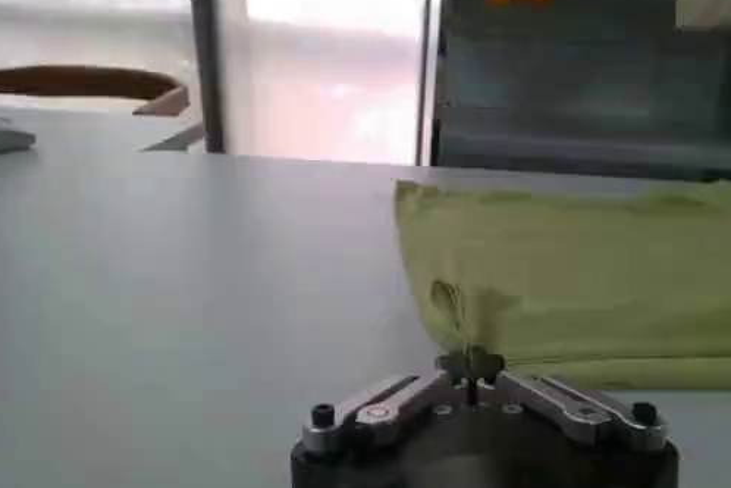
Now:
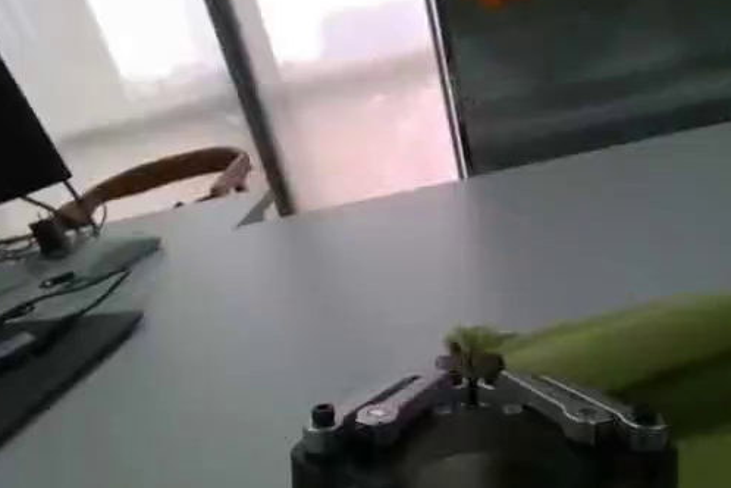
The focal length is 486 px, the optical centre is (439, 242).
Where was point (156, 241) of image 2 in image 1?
[28, 138]
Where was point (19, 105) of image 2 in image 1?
out of view
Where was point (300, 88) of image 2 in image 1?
[266, 38]
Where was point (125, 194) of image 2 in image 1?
[27, 92]
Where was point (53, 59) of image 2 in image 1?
out of view
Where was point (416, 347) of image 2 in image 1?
[351, 348]
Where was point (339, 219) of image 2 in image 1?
[279, 171]
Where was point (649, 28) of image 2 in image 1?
[634, 83]
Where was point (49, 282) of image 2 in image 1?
out of view
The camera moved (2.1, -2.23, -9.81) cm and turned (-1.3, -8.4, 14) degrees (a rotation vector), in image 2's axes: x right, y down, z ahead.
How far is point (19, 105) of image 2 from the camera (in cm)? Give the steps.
Same point in image 1: out of view, so can't triangulate
Depth by eye ≈ 79.4 cm
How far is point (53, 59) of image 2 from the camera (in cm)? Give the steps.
Same point in image 1: out of view, so can't triangulate
Depth by eye ≈ 165.5 cm
